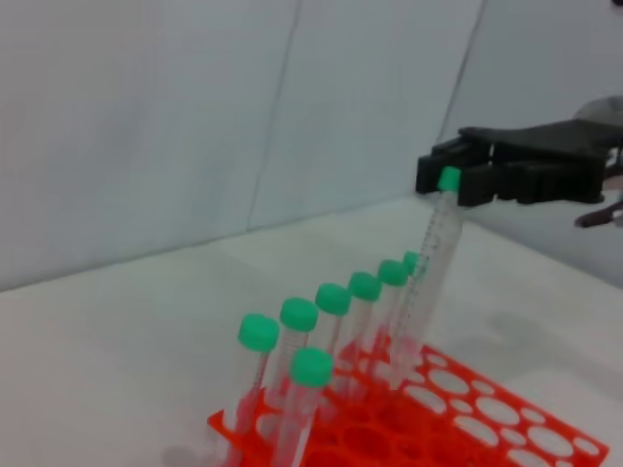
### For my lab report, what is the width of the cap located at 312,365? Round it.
The breadth of the cap located at 312,365 is about 2 cm.

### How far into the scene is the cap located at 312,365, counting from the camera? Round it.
The cap located at 312,365 is at a depth of 34 cm.

